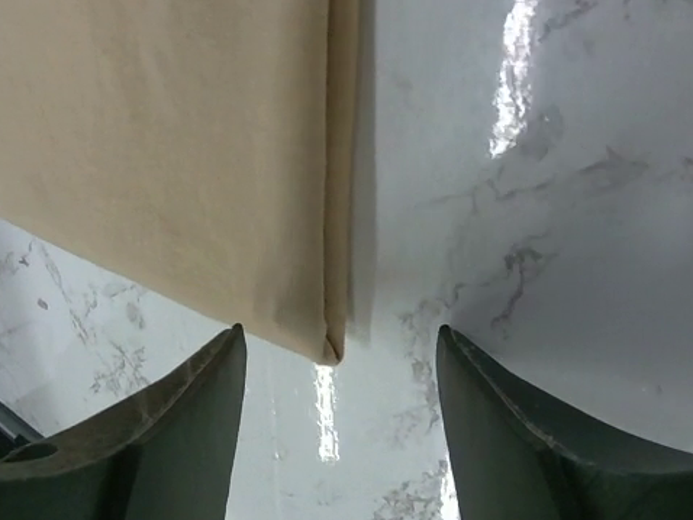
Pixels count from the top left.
Now determine: point <358, 119> or point <158, 341>, which is farther from the camera?
=> point <158, 341>
What's the distance from my viewpoint to point <403, 303>? Measure in centimeters. A rough figure will do. Digits only.
=> 16
What depth does the camera see point <205, 455> at? Measure in centimeters. A rough figure will do. Digits only.
=> 10
distance camera point <602, 34>
Measure in centimeters. A rough figure will do. Digits only.
=> 10
Am I right that point <248, 430> is closer to the camera than point <612, 420>, or not?
=> no
